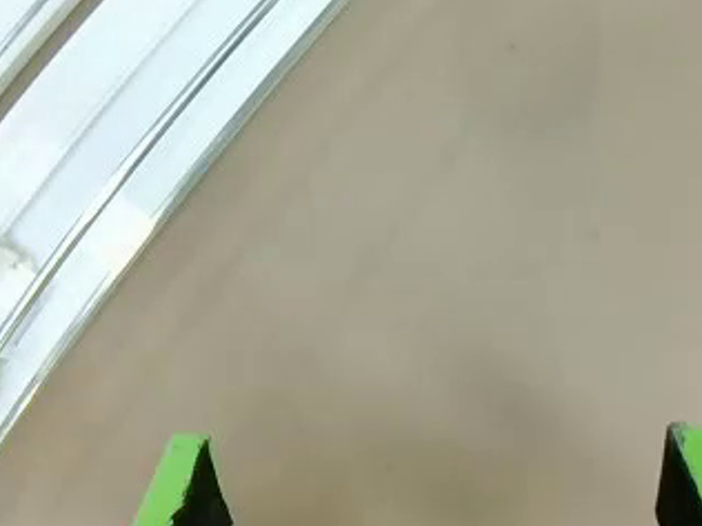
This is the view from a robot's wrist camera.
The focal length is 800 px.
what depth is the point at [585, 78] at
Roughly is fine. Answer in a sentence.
The camera's distance to the point at [585, 78] comes out to 266 millimetres.
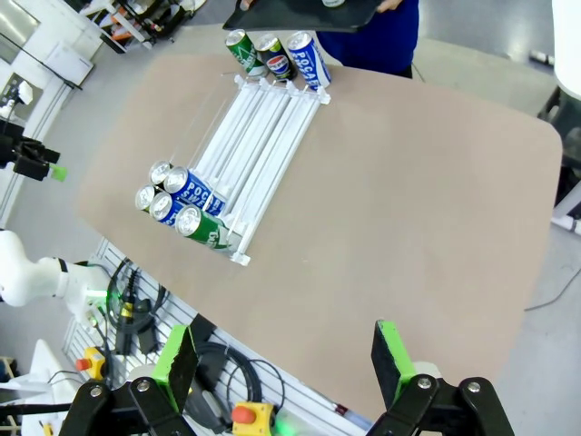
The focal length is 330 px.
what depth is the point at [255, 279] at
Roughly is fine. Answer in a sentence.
The camera's distance to the point at [255, 279] comes out to 591 millimetres.
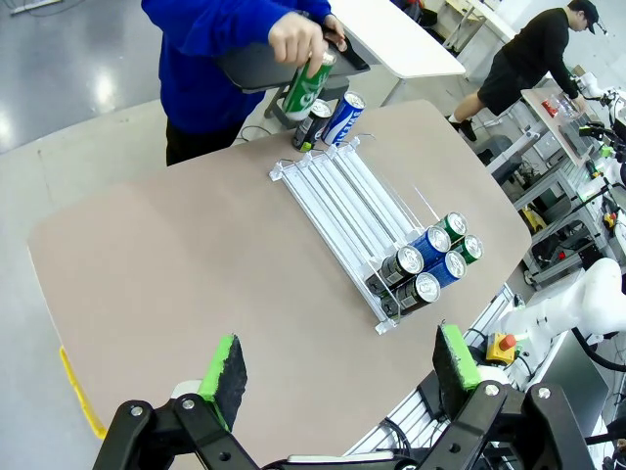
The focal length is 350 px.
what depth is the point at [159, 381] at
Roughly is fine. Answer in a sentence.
The camera's distance to the point at [159, 381] comes out to 460 millimetres.
